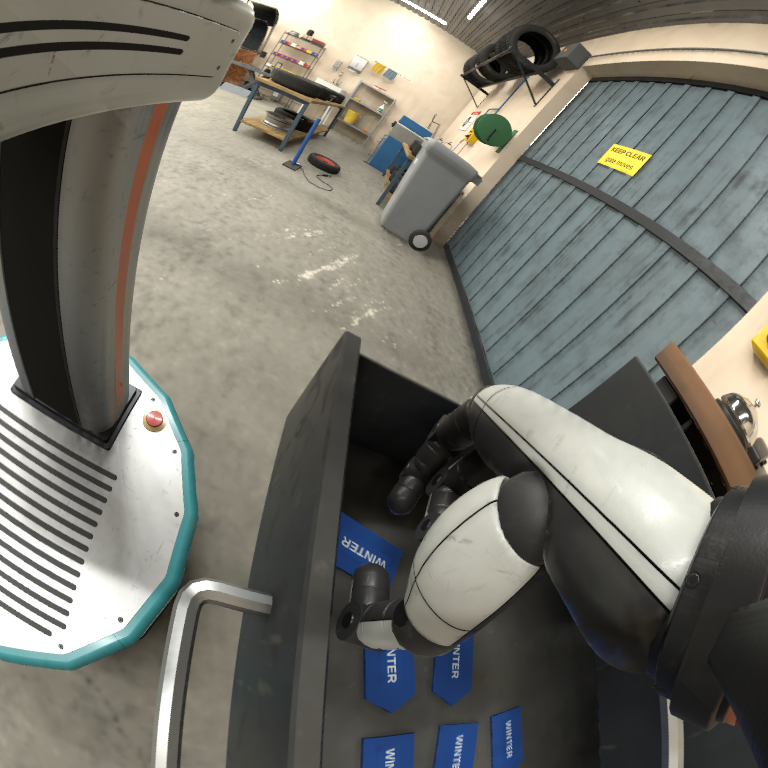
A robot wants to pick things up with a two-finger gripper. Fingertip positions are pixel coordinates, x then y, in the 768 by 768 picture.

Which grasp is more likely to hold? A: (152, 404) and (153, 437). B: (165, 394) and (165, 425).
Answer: A

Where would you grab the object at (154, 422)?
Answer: [[154, 404], [154, 436]]

